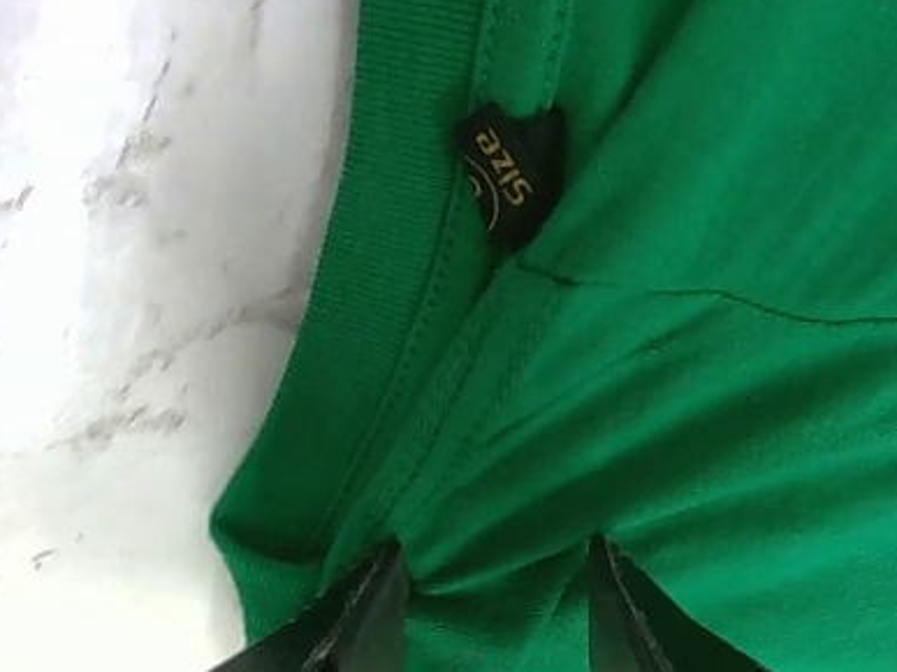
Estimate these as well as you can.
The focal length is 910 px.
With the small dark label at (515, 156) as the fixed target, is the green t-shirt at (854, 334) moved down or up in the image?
up
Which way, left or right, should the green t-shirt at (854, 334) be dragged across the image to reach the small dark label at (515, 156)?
left
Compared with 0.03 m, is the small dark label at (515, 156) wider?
no
